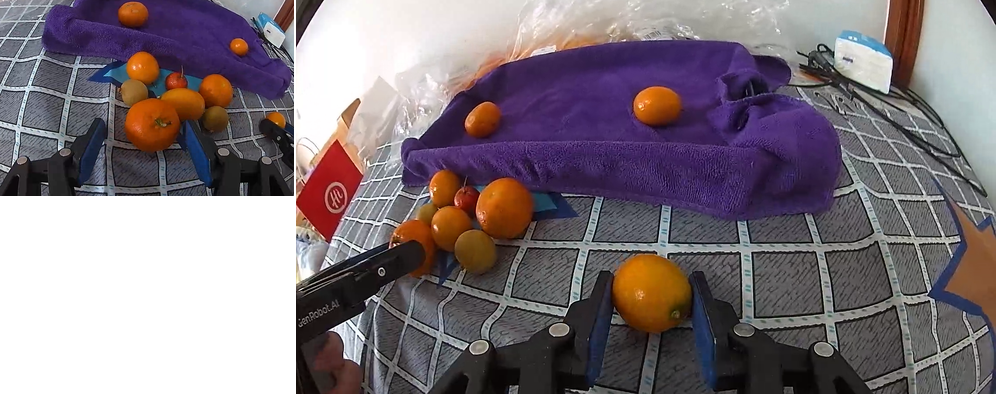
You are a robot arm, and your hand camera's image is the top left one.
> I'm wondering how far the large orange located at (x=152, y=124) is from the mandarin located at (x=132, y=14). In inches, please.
I get 5.7 inches.
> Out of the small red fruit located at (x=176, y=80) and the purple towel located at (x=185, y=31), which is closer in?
It's the small red fruit.
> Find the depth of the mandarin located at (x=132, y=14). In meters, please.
Somewhere near 0.189 meters.
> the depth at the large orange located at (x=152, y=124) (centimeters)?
Its depth is about 10.2 centimeters.
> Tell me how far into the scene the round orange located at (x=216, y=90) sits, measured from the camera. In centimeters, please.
Maybe 14.5 centimeters.
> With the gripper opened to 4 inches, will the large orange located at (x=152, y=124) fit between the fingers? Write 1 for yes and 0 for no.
1
